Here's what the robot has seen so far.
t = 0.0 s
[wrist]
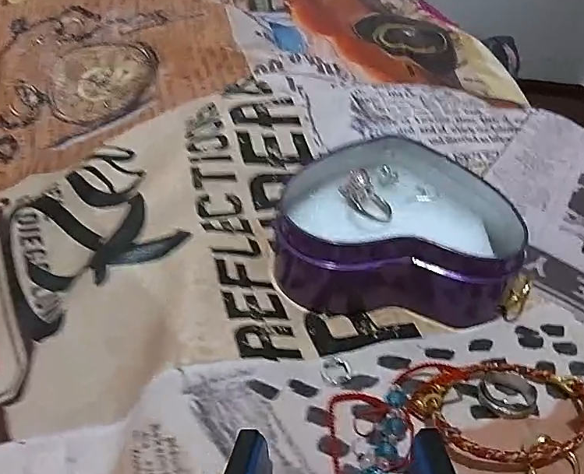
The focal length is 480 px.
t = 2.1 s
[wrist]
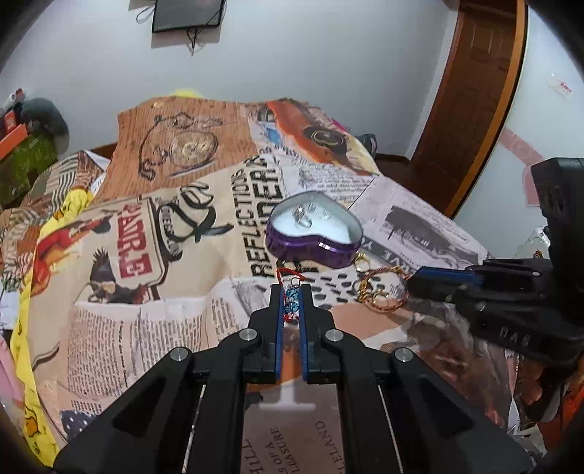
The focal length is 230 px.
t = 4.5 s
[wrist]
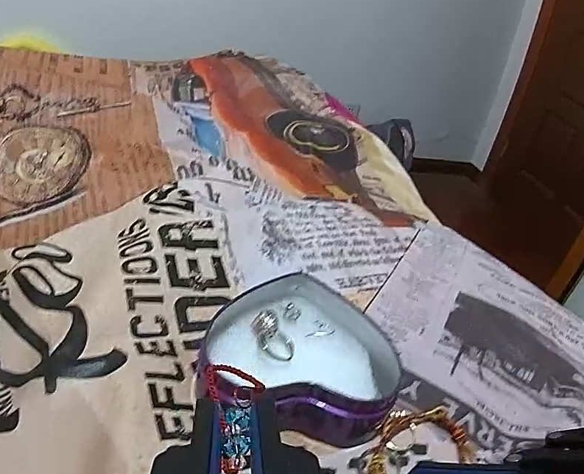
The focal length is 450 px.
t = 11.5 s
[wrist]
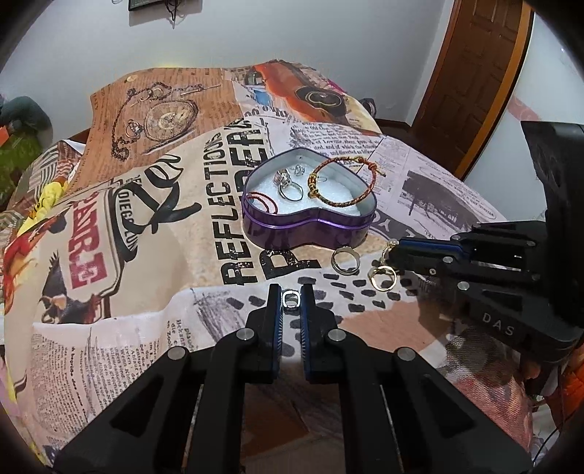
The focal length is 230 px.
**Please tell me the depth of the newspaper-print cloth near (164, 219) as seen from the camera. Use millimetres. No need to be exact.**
Around 160 millimeters.

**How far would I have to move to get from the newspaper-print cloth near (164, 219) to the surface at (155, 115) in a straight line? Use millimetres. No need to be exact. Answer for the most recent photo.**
approx 393 millimeters

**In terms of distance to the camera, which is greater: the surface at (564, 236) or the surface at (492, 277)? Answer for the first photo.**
The surface at (564, 236) is the more distant one.

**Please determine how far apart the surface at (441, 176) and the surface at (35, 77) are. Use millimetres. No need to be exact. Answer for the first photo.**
That's roughly 463 millimeters.

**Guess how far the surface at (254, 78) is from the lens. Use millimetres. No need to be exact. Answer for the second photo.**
I'd say 1136 millimeters.

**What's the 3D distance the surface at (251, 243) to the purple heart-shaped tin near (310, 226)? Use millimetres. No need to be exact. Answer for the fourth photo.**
I get 44 millimeters.

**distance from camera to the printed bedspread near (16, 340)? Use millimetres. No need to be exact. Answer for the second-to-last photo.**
It's about 229 millimeters away.

